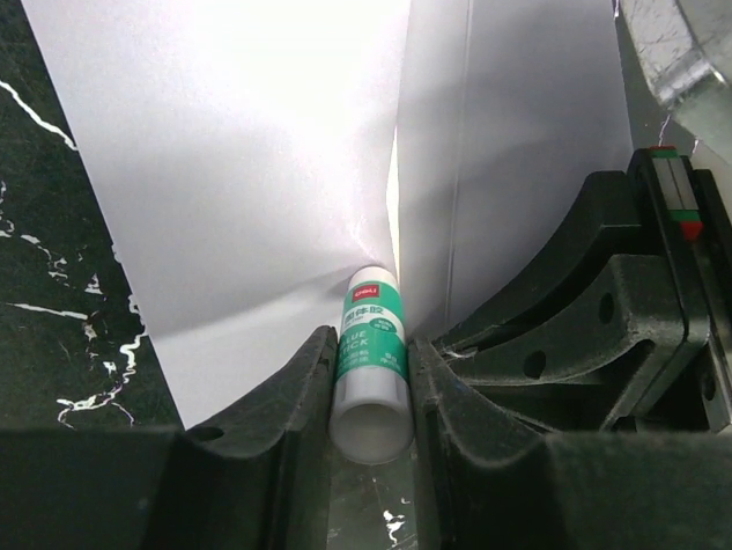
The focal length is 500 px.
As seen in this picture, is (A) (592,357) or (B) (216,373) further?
(B) (216,373)

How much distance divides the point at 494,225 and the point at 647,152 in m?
0.066

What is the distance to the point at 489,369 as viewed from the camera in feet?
0.522

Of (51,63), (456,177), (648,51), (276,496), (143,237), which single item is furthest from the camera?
(456,177)

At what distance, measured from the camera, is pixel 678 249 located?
0.115 m

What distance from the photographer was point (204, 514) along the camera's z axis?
0.046 metres

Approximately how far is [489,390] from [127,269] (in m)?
0.118

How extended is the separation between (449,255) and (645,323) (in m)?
0.091

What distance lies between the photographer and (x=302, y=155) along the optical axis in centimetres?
14.4

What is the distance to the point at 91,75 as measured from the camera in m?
0.114

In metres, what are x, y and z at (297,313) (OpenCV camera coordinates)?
(-0.023, 0.013, 0.173)

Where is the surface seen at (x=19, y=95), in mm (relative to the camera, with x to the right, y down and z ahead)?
(-76, -39, 110)

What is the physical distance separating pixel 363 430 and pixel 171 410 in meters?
0.093

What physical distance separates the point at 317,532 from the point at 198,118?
10.1 centimetres

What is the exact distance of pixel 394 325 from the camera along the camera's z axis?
0.139 m

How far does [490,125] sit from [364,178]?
1.90 inches

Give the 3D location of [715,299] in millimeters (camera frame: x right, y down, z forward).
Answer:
(80, 6, 111)

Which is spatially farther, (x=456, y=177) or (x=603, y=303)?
(x=456, y=177)

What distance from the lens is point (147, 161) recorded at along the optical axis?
128mm

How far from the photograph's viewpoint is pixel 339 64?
135 mm

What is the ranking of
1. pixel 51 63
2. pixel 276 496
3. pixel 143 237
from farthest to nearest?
pixel 143 237
pixel 51 63
pixel 276 496

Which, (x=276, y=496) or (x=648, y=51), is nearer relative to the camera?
(x=276, y=496)

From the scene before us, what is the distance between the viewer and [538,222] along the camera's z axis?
20.3 centimetres
